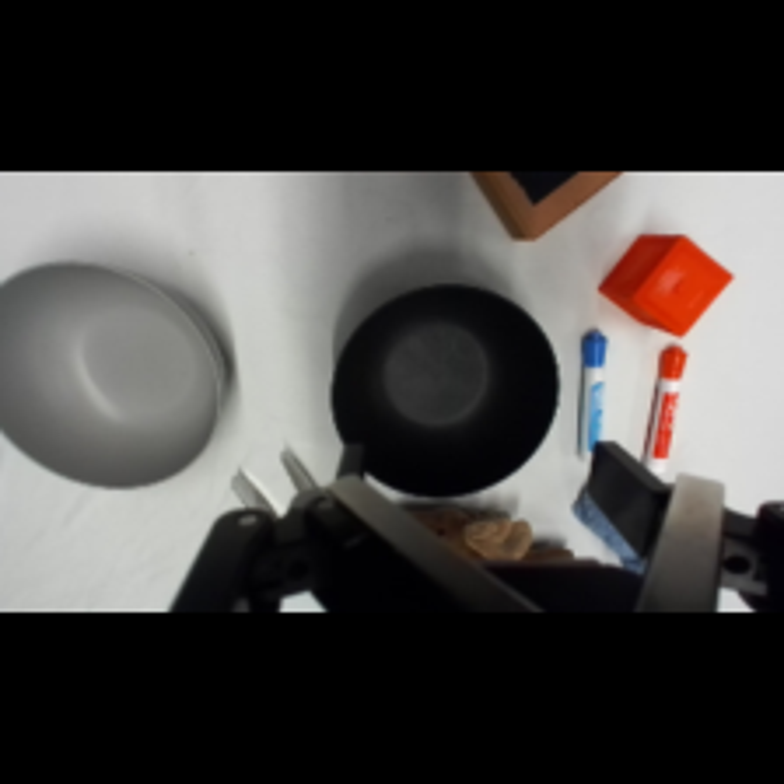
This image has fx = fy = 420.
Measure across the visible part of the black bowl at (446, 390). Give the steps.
Actual size ≈ 17.3 cm
Opposite edges: (334, 392), (558, 392)
Apparent size = 558 − 334 = 224 px
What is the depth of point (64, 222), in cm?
32.6
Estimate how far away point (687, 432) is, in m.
0.406
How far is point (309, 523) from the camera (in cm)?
10.4
